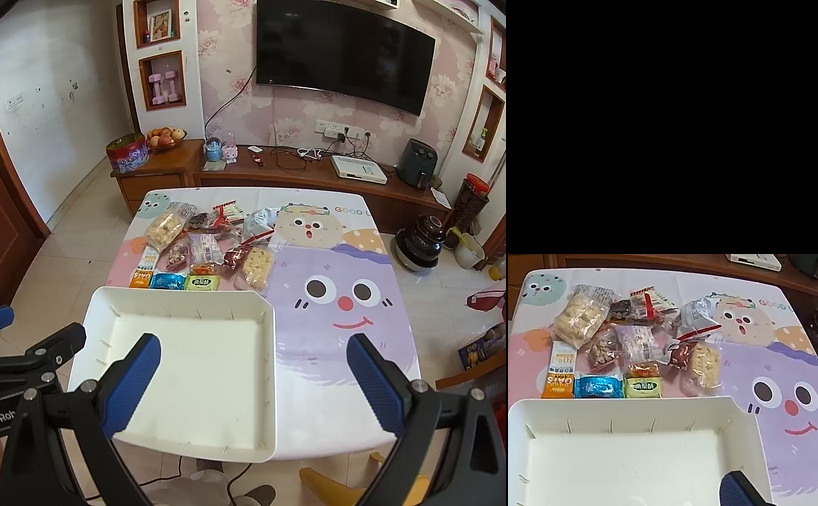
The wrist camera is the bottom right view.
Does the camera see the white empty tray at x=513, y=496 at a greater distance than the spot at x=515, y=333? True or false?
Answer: false
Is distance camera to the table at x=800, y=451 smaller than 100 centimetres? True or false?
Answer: true
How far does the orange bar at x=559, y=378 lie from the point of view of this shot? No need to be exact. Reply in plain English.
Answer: The depth is 41 centimetres.
